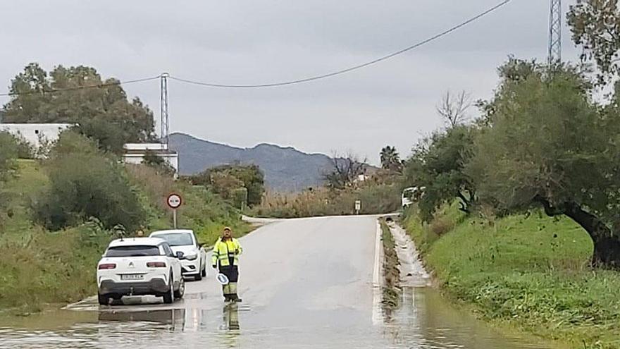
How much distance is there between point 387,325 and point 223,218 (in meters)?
49.7

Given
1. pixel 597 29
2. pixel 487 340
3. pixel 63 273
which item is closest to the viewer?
pixel 487 340

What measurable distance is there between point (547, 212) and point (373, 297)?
6527 millimetres

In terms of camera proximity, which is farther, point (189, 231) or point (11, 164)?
point (11, 164)

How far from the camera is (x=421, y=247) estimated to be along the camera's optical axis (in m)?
46.4

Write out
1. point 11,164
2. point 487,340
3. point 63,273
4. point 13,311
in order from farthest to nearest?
point 11,164 → point 63,273 → point 13,311 → point 487,340

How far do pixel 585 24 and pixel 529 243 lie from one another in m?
7.66

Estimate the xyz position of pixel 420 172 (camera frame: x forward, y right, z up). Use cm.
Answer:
(4675, 473, 9)

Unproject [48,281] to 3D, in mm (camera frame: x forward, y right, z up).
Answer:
(27531, -6612, -2705)

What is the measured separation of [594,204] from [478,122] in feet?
55.5

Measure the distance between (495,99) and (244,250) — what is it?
48.9ft

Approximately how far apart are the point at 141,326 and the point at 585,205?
14.1m

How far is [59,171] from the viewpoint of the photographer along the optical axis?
39.9m

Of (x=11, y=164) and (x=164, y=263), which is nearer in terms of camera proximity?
(x=164, y=263)

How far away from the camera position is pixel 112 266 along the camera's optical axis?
25500 millimetres

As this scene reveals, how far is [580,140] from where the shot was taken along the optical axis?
27891mm

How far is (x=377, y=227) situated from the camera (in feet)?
210

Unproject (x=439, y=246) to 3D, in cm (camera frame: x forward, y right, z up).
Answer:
(4150, 495, -274)

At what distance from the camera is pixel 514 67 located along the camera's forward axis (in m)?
51.8

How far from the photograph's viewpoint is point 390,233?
58438 millimetres

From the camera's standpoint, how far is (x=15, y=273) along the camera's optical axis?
1048 inches

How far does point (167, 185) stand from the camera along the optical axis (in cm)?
6762
